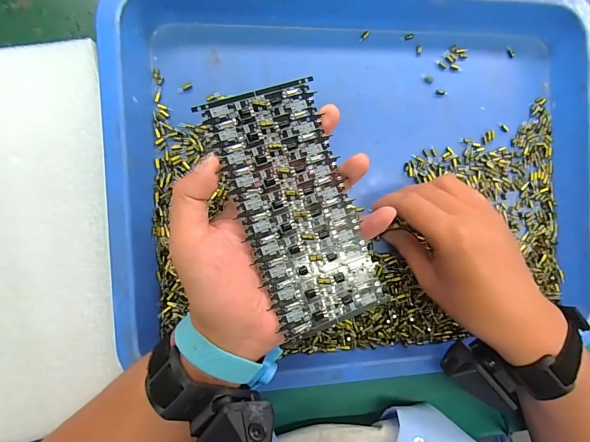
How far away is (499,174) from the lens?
1.092 feet

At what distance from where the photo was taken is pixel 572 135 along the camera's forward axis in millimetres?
318

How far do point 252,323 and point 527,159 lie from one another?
31.0cm

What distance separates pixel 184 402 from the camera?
0.230 meters

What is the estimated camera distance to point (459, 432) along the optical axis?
1.043ft

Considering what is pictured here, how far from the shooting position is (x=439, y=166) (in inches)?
12.90

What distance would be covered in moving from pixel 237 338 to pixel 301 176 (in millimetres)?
114

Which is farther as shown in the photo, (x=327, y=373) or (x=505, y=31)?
(x=505, y=31)

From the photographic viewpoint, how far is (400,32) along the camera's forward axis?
32.7cm

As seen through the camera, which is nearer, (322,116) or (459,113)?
(322,116)

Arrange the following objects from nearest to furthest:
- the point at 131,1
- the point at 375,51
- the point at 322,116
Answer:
the point at 322,116, the point at 131,1, the point at 375,51

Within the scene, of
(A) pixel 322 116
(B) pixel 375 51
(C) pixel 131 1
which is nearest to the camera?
(A) pixel 322 116

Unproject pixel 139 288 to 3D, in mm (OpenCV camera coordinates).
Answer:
(-123, 54, 293)

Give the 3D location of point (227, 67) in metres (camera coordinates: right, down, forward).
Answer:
(-0.059, -0.137, 0.322)

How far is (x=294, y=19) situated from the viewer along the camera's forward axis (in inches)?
12.51

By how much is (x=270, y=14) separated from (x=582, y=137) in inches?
12.26

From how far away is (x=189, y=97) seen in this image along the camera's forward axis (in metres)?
0.320

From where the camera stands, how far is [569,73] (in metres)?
0.317

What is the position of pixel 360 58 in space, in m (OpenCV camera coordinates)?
(0.062, -0.153, 0.327)

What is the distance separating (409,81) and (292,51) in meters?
0.114

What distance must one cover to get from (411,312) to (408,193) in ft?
0.398

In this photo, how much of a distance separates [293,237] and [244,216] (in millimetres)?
35
